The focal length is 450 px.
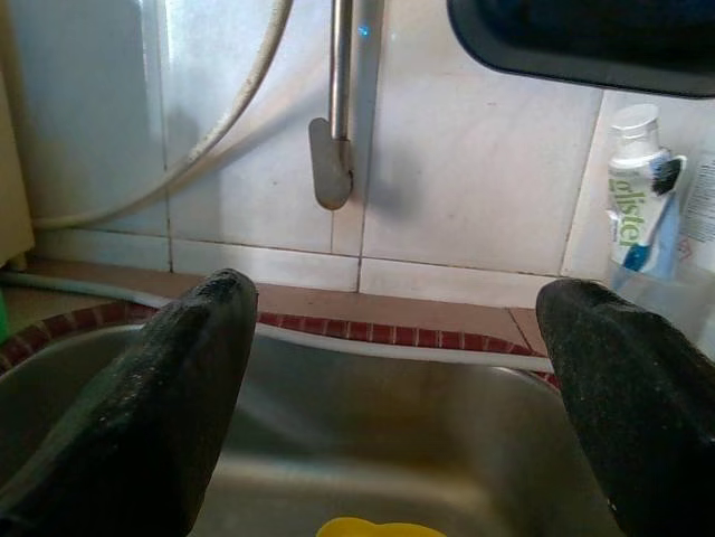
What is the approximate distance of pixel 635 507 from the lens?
0.223 ft

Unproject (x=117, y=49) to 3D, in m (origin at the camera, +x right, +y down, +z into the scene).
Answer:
(-0.217, -0.192, 0.406)

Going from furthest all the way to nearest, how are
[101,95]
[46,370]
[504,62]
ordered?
[101,95], [504,62], [46,370]

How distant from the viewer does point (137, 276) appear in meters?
0.448

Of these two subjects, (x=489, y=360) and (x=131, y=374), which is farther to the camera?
(x=489, y=360)

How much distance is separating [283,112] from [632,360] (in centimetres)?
39.2

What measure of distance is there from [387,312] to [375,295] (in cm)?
3.6

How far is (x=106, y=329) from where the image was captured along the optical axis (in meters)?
0.375

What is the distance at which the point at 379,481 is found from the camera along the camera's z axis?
40.2 centimetres

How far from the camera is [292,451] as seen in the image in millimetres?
412

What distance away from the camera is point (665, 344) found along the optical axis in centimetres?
6.9

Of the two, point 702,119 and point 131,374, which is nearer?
point 131,374

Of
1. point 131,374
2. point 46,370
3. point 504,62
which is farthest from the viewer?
point 504,62

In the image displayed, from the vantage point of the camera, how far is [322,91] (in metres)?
0.405

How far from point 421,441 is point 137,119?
39.5cm

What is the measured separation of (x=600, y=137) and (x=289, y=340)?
1.092 feet

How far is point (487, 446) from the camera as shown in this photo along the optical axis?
37.8 cm

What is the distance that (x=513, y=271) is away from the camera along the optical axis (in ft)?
1.477

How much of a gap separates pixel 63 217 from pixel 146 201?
0.089 metres

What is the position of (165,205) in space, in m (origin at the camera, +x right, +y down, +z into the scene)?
(-0.189, -0.057, 0.445)

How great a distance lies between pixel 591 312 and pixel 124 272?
465 mm

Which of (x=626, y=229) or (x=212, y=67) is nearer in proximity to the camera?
(x=626, y=229)

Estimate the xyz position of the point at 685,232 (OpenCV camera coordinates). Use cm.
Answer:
(29.1, -2.7, 39.7)
